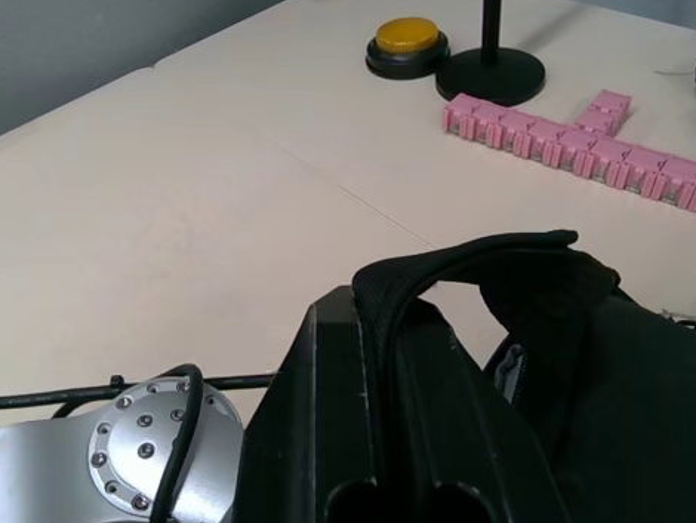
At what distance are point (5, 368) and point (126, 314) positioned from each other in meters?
0.08

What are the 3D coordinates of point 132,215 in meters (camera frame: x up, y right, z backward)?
(0.037, -0.176, -0.462)

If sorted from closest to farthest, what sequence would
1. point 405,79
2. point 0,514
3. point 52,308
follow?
point 0,514 → point 52,308 → point 405,79

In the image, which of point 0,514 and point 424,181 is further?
point 424,181

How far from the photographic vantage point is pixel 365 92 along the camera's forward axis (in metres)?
0.56

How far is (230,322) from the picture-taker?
37.0 centimetres

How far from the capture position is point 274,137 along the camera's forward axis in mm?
519

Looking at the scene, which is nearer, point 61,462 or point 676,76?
point 61,462

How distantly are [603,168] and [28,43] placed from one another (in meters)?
0.60

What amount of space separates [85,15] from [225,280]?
444 mm

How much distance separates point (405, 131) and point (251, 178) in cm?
13.9

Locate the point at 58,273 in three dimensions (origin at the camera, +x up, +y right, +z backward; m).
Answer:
(-0.009, -0.217, -0.421)

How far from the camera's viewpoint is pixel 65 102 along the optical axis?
67.8 centimetres

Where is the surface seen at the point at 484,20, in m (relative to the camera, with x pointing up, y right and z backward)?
(0.211, 0.119, -0.511)

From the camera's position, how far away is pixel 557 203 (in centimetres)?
41.4

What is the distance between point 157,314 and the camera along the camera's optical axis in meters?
0.38

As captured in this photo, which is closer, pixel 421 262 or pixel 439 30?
pixel 421 262

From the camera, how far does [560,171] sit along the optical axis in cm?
43.8

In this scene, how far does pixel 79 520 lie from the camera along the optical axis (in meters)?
0.18

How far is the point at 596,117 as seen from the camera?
0.46 metres

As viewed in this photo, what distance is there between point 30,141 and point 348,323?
609 mm

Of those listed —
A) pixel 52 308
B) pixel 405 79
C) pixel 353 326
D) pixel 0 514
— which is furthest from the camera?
pixel 405 79

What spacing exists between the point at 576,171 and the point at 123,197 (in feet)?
1.19
